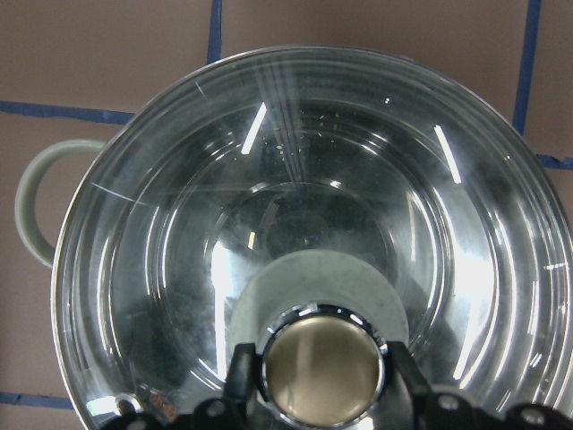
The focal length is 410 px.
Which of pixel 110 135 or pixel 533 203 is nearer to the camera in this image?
pixel 533 203

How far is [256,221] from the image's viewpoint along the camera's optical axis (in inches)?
10.78

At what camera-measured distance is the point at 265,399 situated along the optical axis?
0.136 metres

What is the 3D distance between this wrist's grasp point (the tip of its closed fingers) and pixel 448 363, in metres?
0.106

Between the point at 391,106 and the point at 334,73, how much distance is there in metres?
0.032

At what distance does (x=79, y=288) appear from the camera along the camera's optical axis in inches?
7.53

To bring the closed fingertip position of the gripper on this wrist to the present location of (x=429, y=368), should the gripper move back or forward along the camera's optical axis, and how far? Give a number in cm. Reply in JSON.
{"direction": "forward", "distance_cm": 8.0}

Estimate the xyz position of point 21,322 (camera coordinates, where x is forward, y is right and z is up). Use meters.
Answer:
(0.336, -0.220, -0.090)

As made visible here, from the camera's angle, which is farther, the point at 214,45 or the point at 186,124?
the point at 214,45

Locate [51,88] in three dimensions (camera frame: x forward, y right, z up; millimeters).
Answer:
(318, -185, 96)

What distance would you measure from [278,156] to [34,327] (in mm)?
256

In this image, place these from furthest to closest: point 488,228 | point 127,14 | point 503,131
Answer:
point 127,14, point 488,228, point 503,131

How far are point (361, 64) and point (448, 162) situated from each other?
0.220 ft

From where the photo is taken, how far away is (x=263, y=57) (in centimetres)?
17.6

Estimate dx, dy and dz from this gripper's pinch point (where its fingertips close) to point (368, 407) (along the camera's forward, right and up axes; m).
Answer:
(-0.027, 0.014, -0.003)

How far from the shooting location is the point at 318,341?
133 mm

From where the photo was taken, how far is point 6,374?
34.0cm

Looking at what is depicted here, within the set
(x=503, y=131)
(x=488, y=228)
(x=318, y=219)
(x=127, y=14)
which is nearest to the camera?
(x=503, y=131)

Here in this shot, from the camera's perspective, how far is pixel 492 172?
0.631 feet

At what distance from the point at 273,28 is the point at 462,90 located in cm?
18.5

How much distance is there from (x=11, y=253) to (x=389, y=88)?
0.318 metres

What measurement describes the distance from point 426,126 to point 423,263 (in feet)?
0.332

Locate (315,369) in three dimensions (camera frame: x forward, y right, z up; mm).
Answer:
(133, 8, -50)

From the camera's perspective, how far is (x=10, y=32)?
31.4cm

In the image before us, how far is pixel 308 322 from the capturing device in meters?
0.133

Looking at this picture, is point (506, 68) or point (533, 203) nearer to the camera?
point (533, 203)

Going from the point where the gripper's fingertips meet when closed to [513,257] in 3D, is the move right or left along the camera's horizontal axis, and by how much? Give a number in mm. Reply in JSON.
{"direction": "right", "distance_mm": 96}
